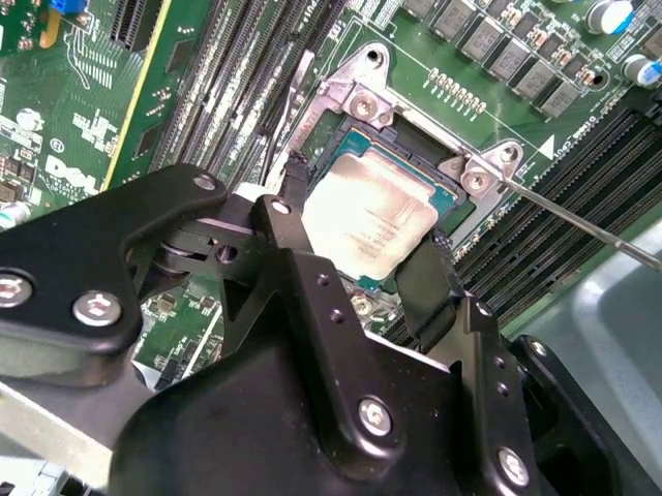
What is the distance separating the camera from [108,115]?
14.4 centimetres

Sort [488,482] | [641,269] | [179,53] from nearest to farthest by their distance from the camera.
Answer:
[488,482] → [179,53] → [641,269]

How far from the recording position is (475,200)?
14.8cm

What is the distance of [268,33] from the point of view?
12.4 centimetres

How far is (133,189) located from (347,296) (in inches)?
1.98

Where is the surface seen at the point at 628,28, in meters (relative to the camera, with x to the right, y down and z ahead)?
(0.086, -0.062, 0.116)

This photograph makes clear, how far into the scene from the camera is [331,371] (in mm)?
65

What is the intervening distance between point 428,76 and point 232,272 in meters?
0.085

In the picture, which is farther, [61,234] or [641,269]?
[641,269]

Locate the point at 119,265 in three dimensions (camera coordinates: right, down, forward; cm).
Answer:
(-3.5, 0.3, 6.8)

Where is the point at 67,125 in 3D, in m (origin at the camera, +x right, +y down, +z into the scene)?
(-0.095, -0.044, 0.147)

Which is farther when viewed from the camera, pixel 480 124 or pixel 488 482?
pixel 480 124

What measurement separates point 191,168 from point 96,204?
0.031 meters

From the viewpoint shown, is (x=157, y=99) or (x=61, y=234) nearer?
(x=61, y=234)

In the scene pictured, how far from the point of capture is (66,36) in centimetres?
13.0

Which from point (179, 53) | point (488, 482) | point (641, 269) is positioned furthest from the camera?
point (641, 269)

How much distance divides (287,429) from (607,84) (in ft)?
0.447

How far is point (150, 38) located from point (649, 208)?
179 mm

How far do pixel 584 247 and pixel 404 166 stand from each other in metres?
0.078

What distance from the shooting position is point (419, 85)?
5.10 inches

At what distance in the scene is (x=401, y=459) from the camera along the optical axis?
2.56 inches

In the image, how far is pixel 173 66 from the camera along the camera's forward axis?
116 millimetres

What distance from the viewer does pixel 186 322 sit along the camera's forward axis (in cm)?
19.8
